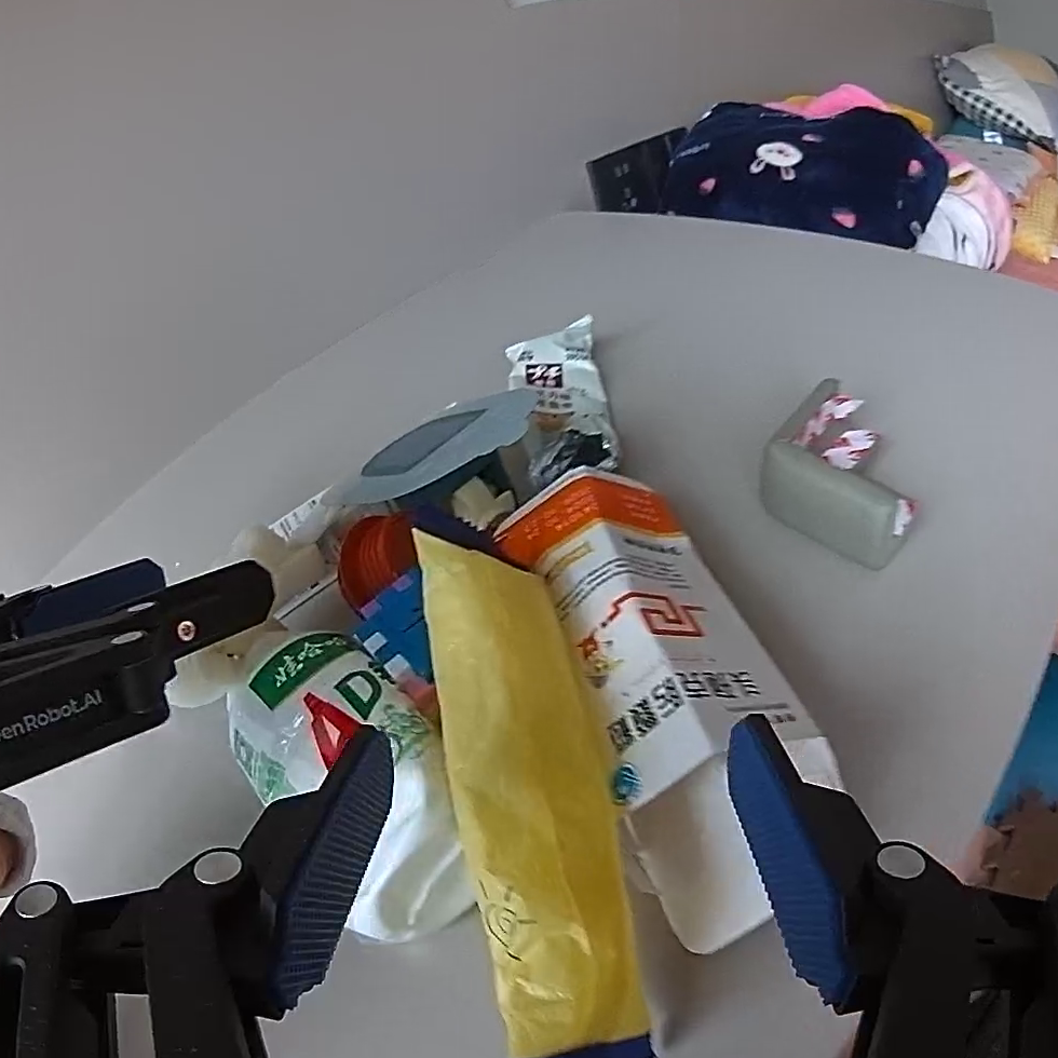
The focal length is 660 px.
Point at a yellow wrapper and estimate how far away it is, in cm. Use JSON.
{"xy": [525, 745], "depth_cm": 14.7}
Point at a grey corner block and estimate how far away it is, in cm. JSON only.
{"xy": [830, 506], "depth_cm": 21.1}
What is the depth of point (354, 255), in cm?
45.7
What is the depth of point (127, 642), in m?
0.117
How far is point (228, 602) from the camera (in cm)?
15.1
